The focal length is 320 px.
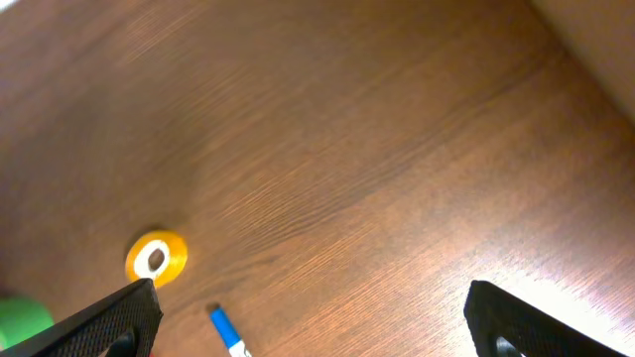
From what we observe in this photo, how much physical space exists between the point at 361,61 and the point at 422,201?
0.529 feet

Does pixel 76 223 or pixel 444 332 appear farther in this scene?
pixel 76 223

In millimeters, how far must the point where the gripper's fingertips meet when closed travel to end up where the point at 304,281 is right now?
241

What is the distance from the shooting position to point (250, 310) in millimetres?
325

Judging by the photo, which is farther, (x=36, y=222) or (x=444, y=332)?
(x=36, y=222)

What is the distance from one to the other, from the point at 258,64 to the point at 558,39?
319mm

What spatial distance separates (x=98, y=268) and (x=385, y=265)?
30.1 cm

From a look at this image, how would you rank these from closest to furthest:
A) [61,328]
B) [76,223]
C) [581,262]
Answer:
[61,328] < [581,262] < [76,223]

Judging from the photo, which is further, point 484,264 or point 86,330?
point 484,264

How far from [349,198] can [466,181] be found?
0.12 metres

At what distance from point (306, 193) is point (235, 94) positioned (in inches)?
5.24

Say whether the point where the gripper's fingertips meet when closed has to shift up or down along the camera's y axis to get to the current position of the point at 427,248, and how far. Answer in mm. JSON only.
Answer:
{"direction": "down", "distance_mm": 36}

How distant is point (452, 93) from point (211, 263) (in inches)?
12.09

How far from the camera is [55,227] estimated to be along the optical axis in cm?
34.7

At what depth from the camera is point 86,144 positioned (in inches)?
13.98

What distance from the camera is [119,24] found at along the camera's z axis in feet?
1.21

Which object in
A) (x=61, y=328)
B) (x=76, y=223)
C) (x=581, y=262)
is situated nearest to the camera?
(x=61, y=328)

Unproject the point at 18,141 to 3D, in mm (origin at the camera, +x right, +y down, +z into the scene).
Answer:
(-335, -41, 361)

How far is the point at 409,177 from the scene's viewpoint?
0.33 m

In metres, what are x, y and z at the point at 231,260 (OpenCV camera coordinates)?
(-0.085, 0.086, 0.331)

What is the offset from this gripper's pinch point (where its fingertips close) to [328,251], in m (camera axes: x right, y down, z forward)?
(0.015, 0.040, 0.232)

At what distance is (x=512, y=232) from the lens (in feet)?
1.04

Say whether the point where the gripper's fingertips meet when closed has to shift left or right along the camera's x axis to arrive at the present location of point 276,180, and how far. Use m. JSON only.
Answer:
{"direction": "left", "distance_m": 0.040}

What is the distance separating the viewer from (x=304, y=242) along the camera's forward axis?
329mm

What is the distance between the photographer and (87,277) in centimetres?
33.9

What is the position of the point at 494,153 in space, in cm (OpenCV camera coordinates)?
(18.4, -2.5, 32.7)

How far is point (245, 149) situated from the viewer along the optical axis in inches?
13.51
